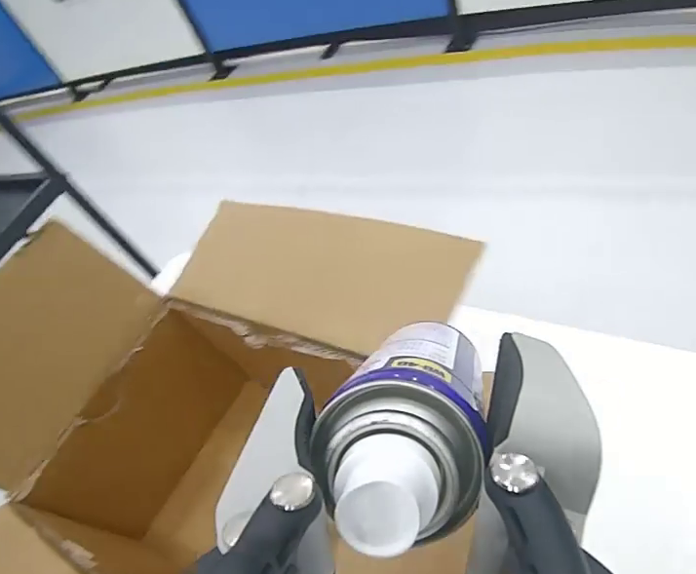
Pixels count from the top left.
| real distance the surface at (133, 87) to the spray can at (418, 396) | 3.57 m |
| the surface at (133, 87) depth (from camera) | 3.19 m |
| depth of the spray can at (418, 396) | 0.10 m |
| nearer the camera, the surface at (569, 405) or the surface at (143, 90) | the surface at (569, 405) |
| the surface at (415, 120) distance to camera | 2.00 m |
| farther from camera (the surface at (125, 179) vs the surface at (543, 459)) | the surface at (125, 179) |
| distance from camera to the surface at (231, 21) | 2.60 m |
